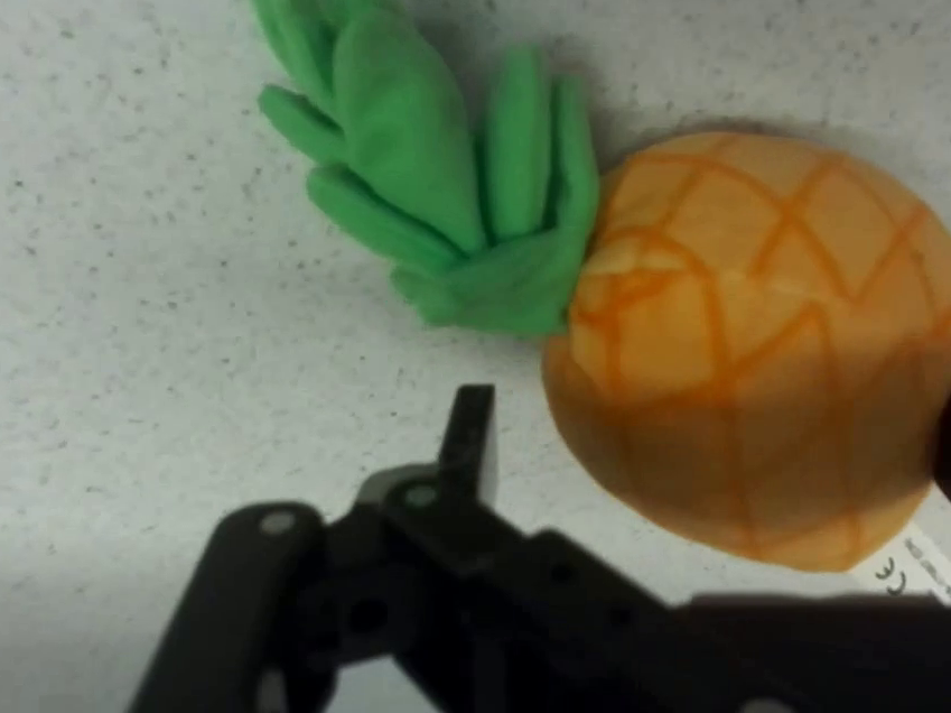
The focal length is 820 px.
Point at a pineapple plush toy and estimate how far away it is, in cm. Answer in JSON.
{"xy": [745, 296], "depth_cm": 14.3}
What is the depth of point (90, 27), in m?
0.15
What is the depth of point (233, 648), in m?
0.09
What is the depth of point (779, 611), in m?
0.10
